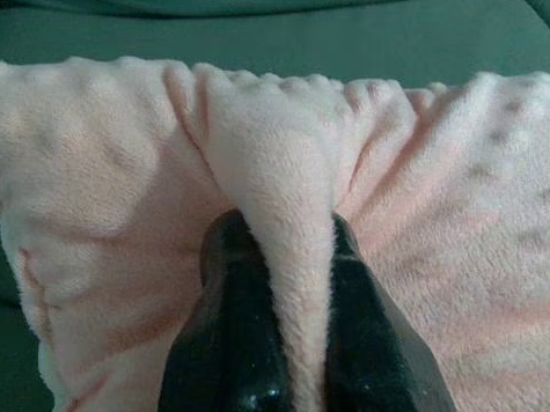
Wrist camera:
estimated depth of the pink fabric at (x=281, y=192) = 73 mm
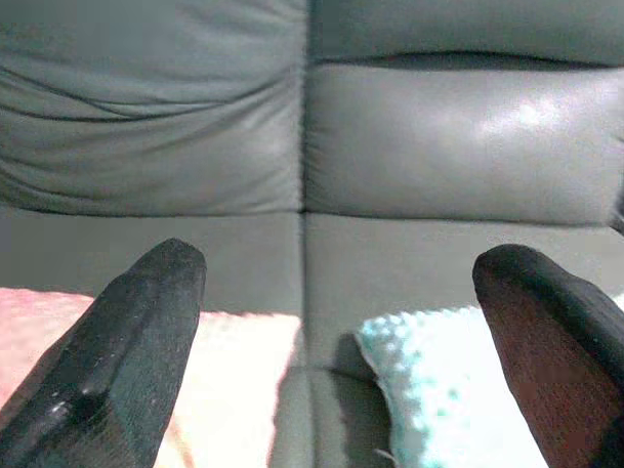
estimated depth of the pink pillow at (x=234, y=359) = 349 mm
